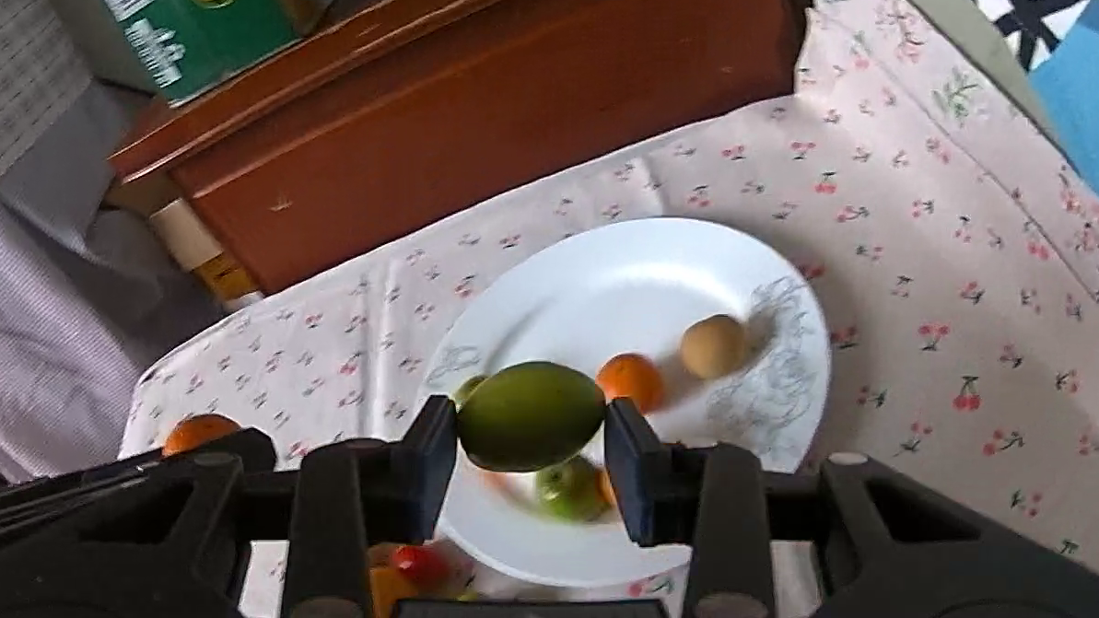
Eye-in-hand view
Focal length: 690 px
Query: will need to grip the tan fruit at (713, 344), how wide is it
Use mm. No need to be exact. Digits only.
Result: 31
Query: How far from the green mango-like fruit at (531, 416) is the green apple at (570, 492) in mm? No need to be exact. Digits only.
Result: 140
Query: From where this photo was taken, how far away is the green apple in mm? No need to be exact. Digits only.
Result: 260
